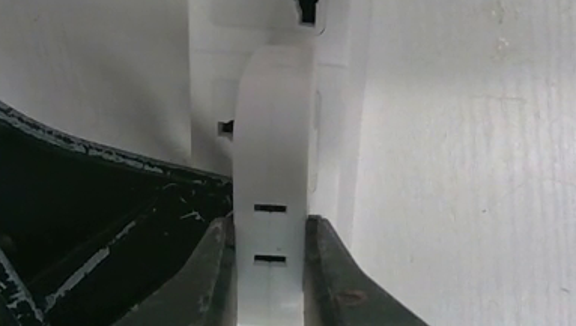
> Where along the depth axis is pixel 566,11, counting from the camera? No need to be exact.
19 centimeters
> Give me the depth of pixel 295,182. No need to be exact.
14 centimeters
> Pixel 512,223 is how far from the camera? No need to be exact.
22 centimeters
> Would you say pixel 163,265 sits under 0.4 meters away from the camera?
Yep
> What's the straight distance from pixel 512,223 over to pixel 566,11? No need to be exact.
7 centimeters
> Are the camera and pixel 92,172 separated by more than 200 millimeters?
Nope
